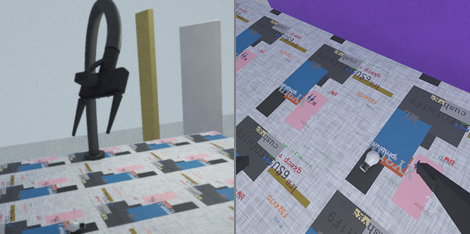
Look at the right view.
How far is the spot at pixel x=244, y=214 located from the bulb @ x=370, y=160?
about 244 mm
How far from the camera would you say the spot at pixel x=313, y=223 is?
about 310 mm
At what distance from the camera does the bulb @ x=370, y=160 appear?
about 328 mm
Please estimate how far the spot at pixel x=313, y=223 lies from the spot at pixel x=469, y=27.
about 651 mm
